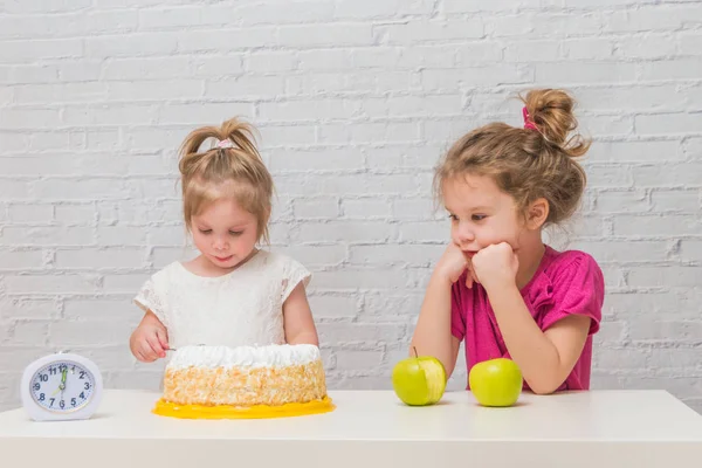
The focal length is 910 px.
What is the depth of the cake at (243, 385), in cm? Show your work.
Edges: (153, 408), (334, 406)
Actual span ≈ 30.0 cm
Apparent span = √((334 - 153)² + (408 - 406)²) = 181 px
Distance from the camera = focal length · actual span / apparent span = 910 · 30.0 / 181 = 150.8 cm
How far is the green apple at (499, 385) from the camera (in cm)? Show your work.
Edges: (468, 382), (522, 382)
Actual span ≈ 9.2 cm
Apparent span = 522 - 468 = 54 px
Distance from the camera = focal length · actual span / apparent span = 910 · 9.2 / 54 = 155.0 cm
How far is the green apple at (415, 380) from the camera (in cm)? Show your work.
Edges: (391, 380), (446, 380)
Actual span ≈ 9.5 cm
Apparent span = 446 - 391 = 55 px
Distance from the camera = focal length · actual span / apparent span = 910 · 9.5 / 55 = 157.2 cm
